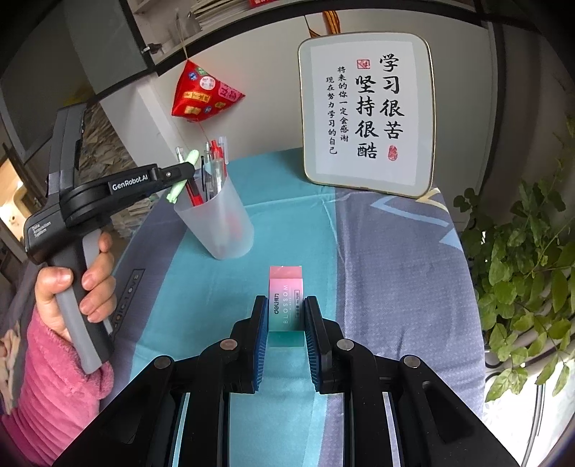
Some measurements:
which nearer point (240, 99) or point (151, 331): Point (151, 331).
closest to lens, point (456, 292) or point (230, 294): Point (456, 292).
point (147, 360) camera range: 21.5 centimetres.
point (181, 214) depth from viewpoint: 22.6 centimetres.
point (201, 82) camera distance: 43.0 centimetres.
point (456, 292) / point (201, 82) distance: 66.7 centimetres.
